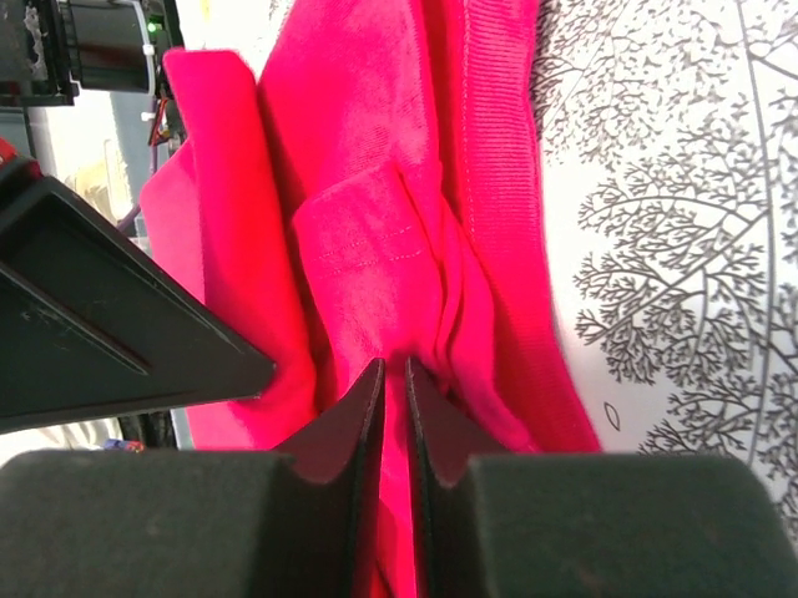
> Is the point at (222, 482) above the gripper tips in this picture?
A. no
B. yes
A. no
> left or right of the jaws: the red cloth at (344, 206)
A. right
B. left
B. left
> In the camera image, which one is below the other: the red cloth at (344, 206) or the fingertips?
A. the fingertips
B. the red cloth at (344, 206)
A. the fingertips
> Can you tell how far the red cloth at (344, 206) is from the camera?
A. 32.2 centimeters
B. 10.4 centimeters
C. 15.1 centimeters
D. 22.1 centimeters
C. 15.1 centimeters
